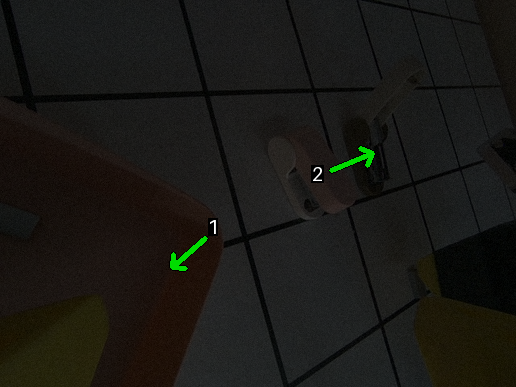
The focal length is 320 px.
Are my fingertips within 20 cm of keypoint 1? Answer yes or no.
Yes
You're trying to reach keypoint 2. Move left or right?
Right
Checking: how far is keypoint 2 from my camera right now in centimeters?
Approx. 26.5 cm
